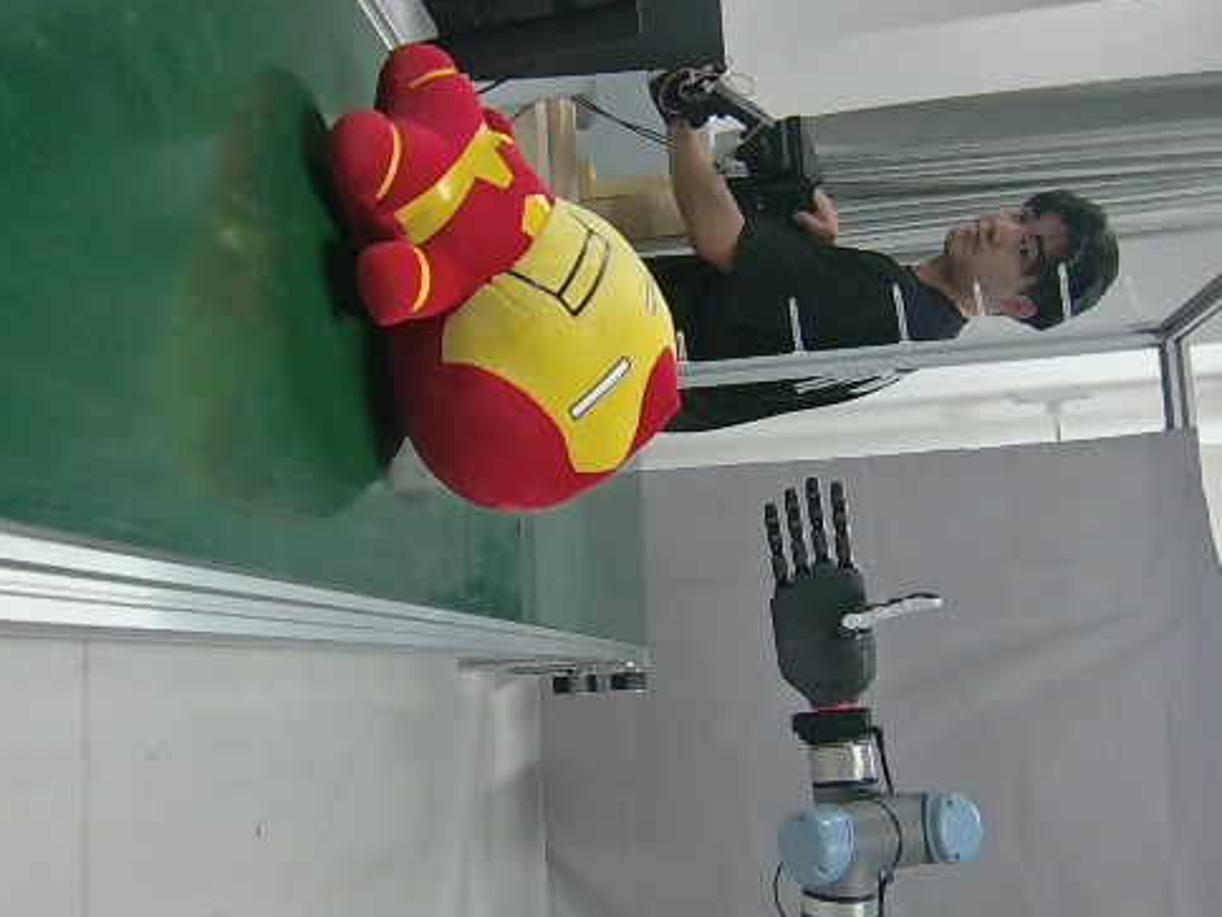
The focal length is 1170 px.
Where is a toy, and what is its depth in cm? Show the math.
Location: (523, 317)
Edge pixels: (393, 367), (564, 203)
Span in the image = √((564 − 393)² + (367 − 203)²) = 237 px
Actual span ≈ 9.6 cm
Distance = focal length × actual span ÷ span in the image = 1170 × 9.6 ÷ 237 = 47.4 cm
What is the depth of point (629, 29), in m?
1.169
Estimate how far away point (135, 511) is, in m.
0.286
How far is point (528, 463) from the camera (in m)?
0.484
